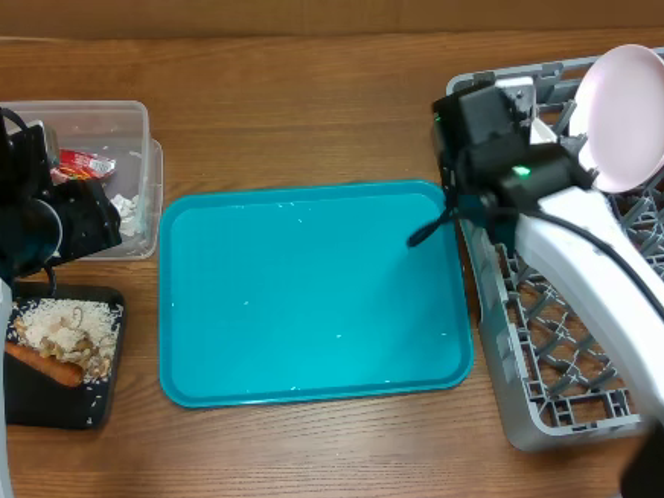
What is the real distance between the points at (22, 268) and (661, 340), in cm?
53.2
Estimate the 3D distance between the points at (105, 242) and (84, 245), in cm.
1.9
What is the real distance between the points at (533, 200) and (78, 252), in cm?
39.7
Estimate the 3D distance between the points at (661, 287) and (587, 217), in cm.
7.5
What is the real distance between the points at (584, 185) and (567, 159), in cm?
3.0
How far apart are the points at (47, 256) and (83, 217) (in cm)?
4.8
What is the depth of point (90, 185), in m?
0.652
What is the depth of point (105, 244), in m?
0.639
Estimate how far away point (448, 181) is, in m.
0.765
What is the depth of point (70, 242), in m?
0.632
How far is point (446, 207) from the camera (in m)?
0.780
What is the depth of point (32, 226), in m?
0.565
